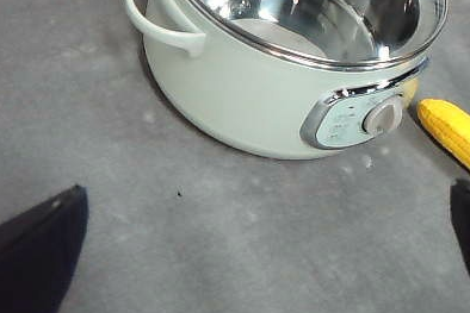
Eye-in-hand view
(1) How far is the pot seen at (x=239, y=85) beyond where the jaws currently end, along the gripper axis in m? No need to be exact.
Solution: ~0.25 m
(2) How far does the pot sit to either side of the jaws in m? No need to be exact.
Solution: Left by 0.02 m
